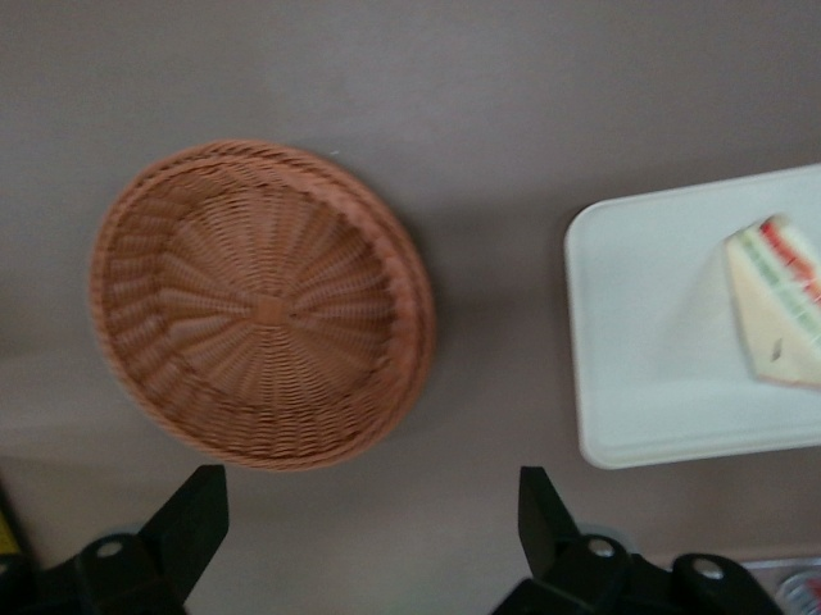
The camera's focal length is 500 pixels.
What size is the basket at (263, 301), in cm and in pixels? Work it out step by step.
True span ~ 28.9 cm
Opposite edges: (135, 179), (388, 431)
Span in the image = sqrt((388 - 135)**2 + (431 - 179)**2) = 357 px
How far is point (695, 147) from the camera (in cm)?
40.6
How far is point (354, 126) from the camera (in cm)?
41.3
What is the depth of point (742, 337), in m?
0.46
